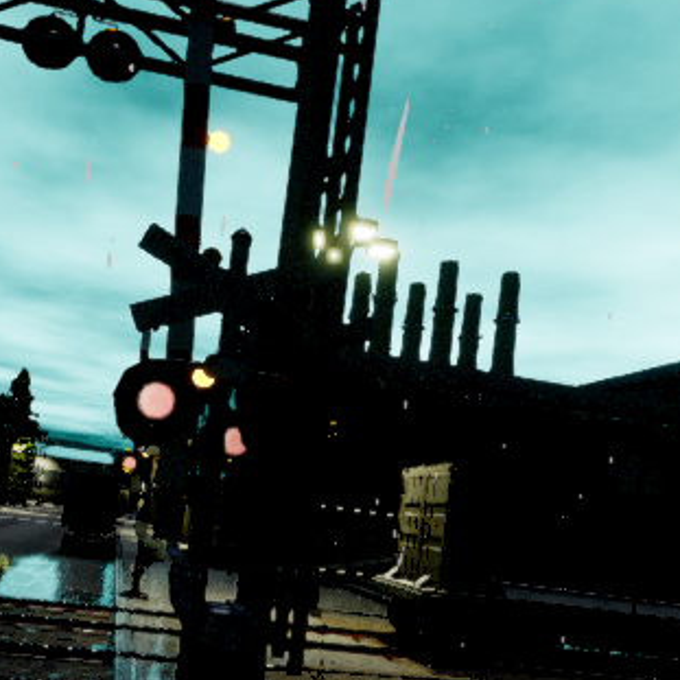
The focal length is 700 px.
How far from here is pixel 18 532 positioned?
3737 centimetres

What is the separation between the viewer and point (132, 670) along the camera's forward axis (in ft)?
30.6

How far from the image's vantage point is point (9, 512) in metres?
61.1

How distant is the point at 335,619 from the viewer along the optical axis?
19.2 meters

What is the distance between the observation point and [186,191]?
22.1ft

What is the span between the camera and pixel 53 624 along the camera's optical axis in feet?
38.8

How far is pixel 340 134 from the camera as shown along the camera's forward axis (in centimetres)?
957

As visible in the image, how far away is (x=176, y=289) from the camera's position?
255 inches

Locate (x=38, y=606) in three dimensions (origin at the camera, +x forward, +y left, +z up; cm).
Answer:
(1354, 650, -574)

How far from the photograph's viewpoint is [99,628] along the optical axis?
39.6 feet
